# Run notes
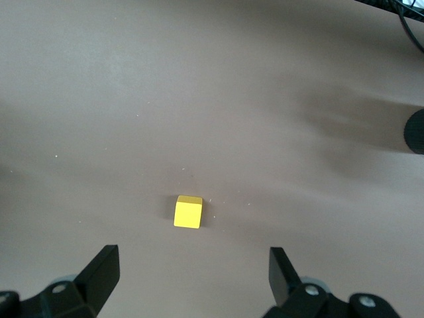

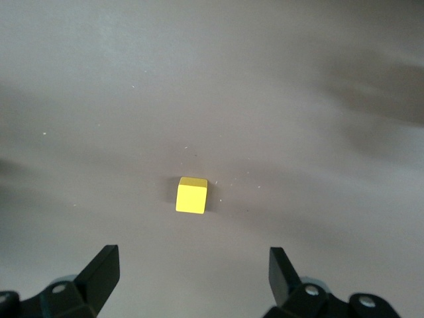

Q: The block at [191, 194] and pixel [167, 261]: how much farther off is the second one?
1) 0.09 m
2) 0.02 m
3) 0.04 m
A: 1
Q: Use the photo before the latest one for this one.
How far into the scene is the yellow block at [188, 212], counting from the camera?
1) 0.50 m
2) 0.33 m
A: 1
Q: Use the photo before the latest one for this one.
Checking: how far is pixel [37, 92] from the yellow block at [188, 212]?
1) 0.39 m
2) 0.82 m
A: 1
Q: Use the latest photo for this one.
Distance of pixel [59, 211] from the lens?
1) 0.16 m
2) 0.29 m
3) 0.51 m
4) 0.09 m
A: 3
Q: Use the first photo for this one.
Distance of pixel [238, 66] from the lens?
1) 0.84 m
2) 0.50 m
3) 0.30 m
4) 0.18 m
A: 2
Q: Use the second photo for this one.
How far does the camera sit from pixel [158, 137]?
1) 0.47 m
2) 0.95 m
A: 1
